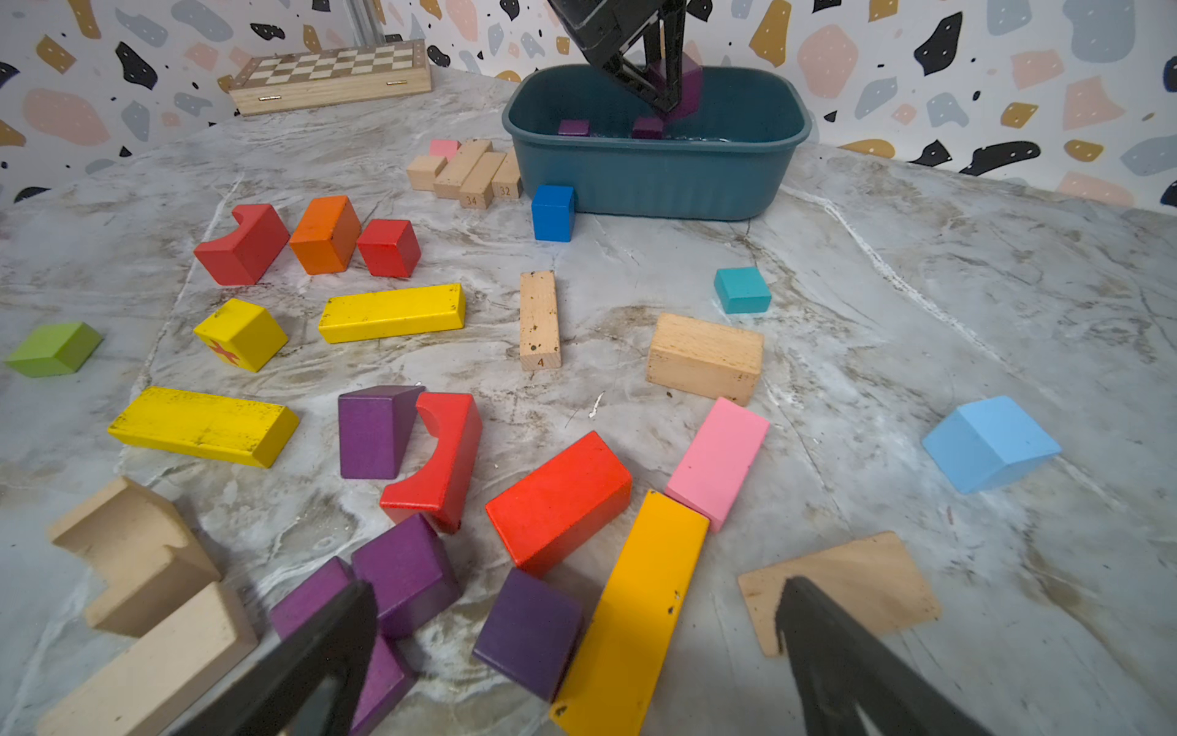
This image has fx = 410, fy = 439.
The real-world width of the purple cube at pixel (525, 645) is close to 1.3 inches.
Looking at the teal cube at pixel (742, 287) and the purple cube at pixel (525, 645), what sits nearer the lens is the purple cube.
Taking depth into account, the teal cube at pixel (742, 287) and the purple cube at pixel (525, 645) are 9.1 inches apart.
